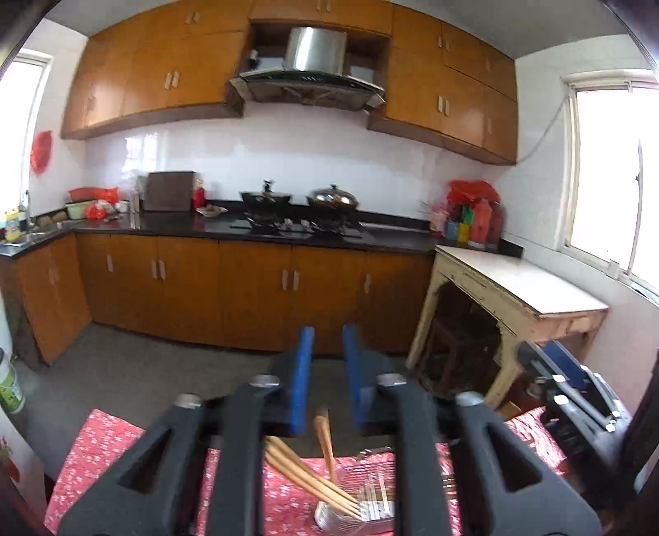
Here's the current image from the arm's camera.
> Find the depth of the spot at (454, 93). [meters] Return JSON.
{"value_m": 1.20}
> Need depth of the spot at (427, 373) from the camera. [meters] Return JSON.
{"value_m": 1.32}
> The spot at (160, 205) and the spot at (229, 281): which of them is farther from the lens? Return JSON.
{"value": "spot at (160, 205)"}
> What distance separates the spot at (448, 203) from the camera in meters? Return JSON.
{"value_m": 1.74}
